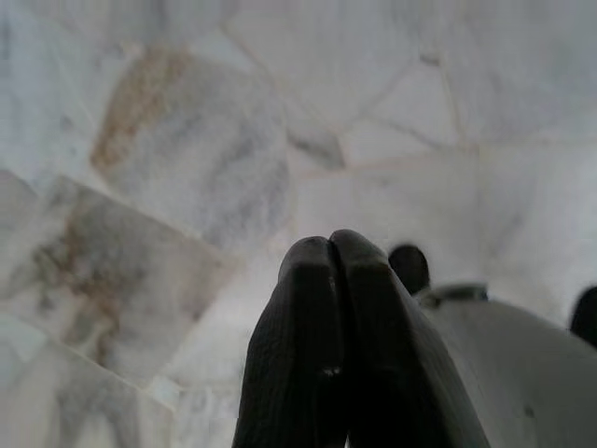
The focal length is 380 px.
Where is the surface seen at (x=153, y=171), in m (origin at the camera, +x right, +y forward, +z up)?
(-0.289, 0.734, 0.103)

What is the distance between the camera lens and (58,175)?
2.605 ft

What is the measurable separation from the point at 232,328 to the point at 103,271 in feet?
0.959

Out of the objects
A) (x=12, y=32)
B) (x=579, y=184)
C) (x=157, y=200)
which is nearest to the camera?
(x=579, y=184)

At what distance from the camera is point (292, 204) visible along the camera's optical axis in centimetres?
68.3

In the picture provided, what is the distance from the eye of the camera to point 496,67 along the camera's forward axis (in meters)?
0.628

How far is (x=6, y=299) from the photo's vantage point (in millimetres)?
812

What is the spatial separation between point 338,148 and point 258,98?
0.176 meters

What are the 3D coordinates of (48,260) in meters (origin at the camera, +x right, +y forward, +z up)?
(-0.532, 0.789, -0.077)

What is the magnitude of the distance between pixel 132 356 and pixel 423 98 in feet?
2.383

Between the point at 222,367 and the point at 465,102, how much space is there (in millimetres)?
641

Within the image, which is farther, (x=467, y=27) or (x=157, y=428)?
(x=157, y=428)

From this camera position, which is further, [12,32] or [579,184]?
[12,32]

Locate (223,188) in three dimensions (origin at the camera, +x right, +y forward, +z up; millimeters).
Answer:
(-147, 707, 67)

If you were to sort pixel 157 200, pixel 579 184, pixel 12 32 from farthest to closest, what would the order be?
pixel 12 32 > pixel 157 200 > pixel 579 184

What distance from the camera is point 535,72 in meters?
0.619

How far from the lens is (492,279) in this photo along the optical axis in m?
0.626

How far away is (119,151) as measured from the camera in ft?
2.477

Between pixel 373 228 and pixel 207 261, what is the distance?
1.027 ft

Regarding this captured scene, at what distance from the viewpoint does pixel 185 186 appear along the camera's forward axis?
720mm

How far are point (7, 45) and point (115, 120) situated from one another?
0.345 m

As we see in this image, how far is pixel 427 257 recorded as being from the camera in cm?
64.2

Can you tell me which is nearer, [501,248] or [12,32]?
[501,248]
